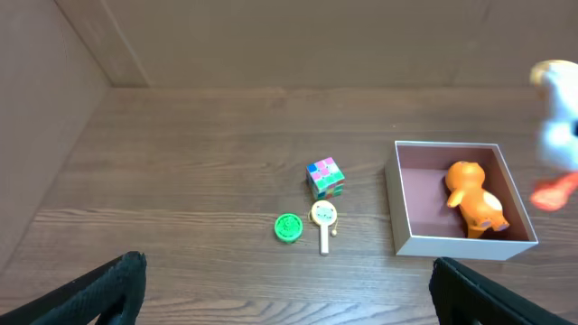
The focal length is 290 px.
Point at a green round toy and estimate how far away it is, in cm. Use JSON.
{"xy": [287, 224], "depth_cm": 54.5}
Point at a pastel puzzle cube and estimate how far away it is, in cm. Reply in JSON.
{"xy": [326, 179], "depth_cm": 55.6}
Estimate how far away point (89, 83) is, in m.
0.735
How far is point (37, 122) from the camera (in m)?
0.592
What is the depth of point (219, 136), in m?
0.697
